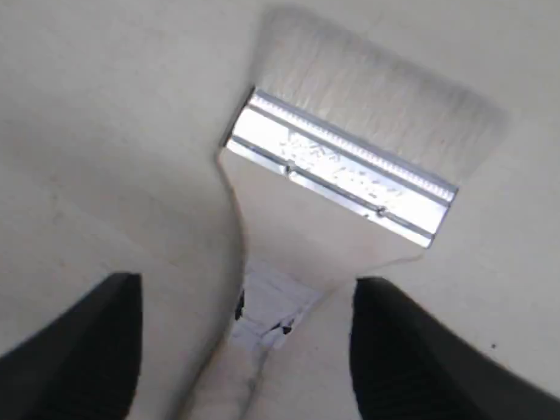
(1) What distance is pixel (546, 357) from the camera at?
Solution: 23.6 centimetres
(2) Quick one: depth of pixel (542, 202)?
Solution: 23.3 centimetres
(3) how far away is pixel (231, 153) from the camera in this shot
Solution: 22.1 centimetres
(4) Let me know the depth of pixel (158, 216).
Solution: 22.1 centimetres
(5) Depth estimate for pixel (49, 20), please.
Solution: 21.6 centimetres
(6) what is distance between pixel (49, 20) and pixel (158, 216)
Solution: 9.2 centimetres
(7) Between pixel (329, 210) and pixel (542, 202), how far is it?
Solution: 8.7 centimetres
